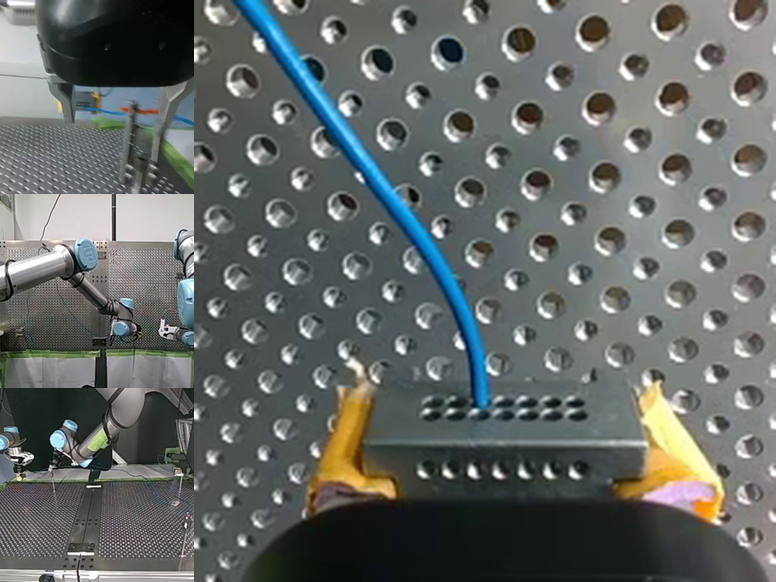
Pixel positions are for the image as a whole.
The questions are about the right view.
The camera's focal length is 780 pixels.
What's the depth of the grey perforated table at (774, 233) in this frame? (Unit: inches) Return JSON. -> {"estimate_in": 9.1}
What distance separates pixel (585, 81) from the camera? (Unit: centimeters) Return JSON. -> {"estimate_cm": 21.7}
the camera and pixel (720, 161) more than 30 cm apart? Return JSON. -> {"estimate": false}
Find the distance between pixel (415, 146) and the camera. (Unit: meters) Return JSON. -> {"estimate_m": 0.229}
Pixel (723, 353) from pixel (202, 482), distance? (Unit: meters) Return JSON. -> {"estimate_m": 0.197}
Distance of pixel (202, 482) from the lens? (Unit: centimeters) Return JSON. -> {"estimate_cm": 29.6}
